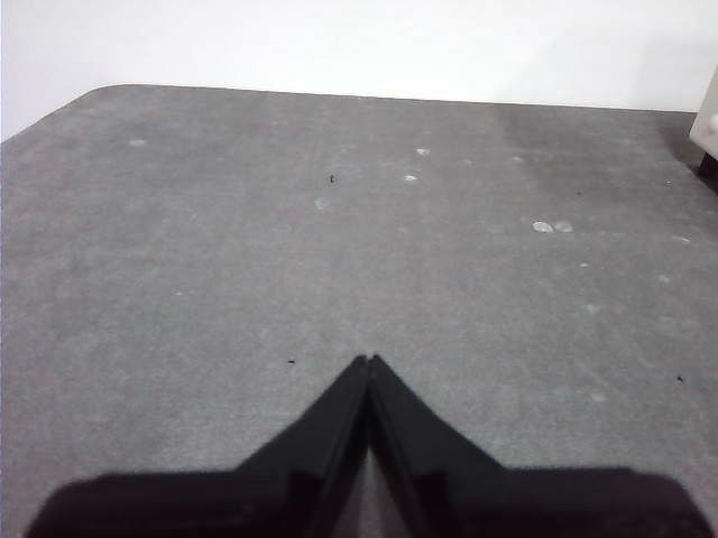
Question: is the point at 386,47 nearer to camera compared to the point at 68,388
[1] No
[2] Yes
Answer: [1]

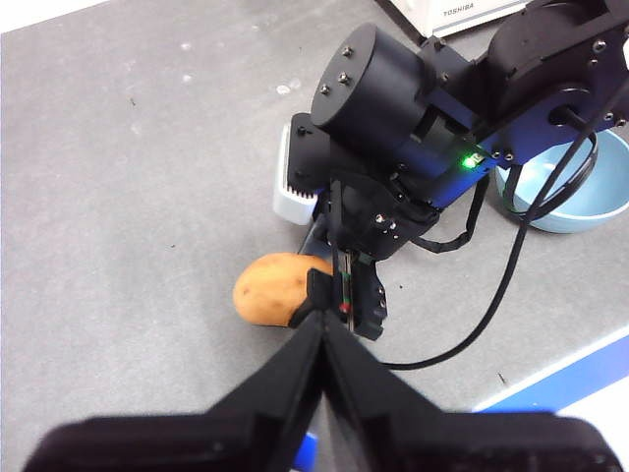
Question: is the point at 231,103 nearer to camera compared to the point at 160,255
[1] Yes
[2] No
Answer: [2]

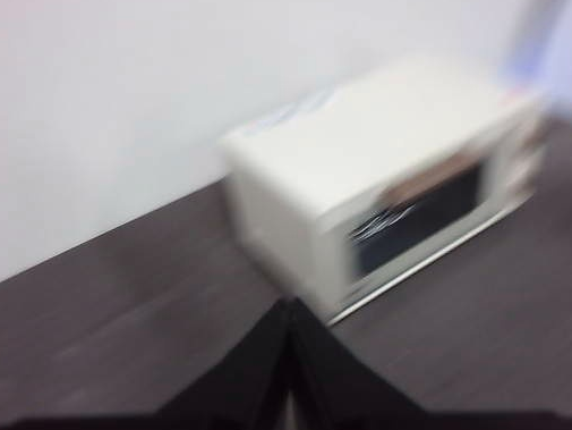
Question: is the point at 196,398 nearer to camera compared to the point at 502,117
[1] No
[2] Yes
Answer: [2]

